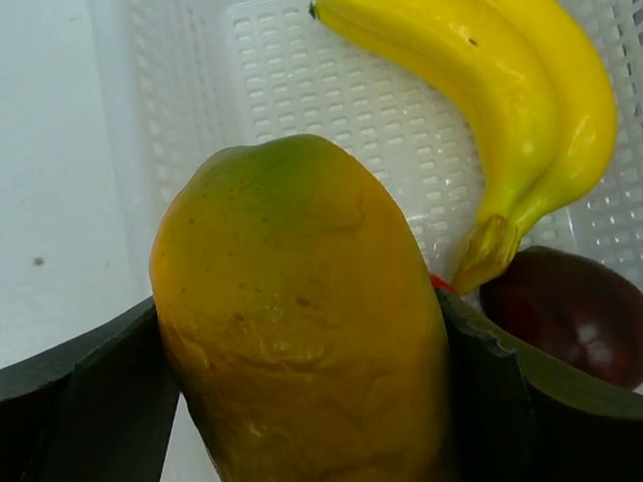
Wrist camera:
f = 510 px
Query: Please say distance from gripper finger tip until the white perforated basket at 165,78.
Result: 0.155 m
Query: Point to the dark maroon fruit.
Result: 574,312
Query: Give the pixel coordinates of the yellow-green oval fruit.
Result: 302,351
